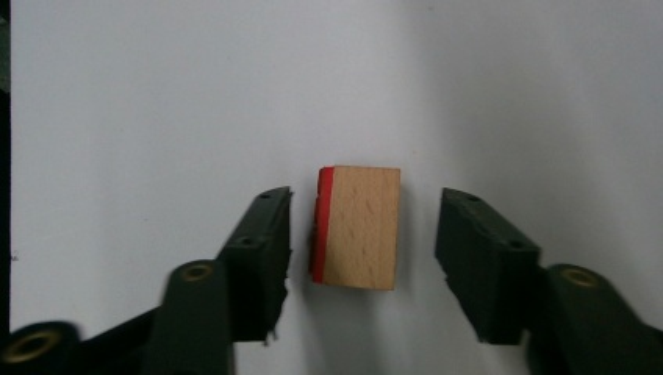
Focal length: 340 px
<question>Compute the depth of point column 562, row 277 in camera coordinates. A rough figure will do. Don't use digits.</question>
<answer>six centimetres</answer>
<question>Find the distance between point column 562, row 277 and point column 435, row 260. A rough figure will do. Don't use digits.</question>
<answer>five centimetres</answer>
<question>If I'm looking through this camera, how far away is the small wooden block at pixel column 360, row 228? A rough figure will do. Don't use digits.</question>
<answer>ten centimetres</answer>
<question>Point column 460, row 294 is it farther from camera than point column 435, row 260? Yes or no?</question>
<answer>no</answer>
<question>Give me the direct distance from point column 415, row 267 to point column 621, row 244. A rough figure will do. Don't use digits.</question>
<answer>six centimetres</answer>
